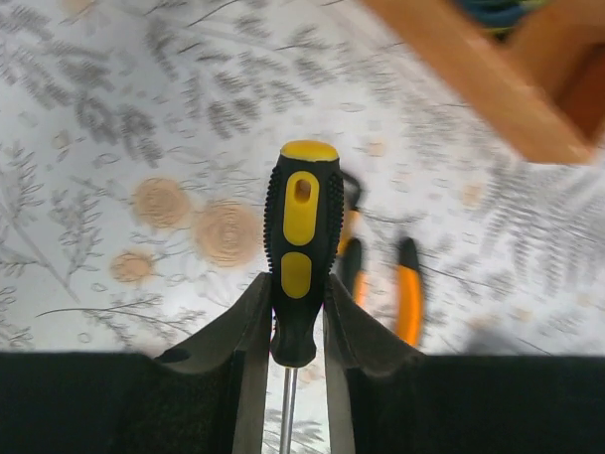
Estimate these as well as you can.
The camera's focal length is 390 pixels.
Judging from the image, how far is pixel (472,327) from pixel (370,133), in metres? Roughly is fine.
About 0.16 metres apart.
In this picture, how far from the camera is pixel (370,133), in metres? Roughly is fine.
It's about 0.23 metres away.
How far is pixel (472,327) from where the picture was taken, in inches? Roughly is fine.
Around 11 inches.
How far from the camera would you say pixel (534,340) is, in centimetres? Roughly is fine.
I'd say 30 centimetres.
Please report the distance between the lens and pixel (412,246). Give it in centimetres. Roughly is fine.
25 centimetres from the camera.
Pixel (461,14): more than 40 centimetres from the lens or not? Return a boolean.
False
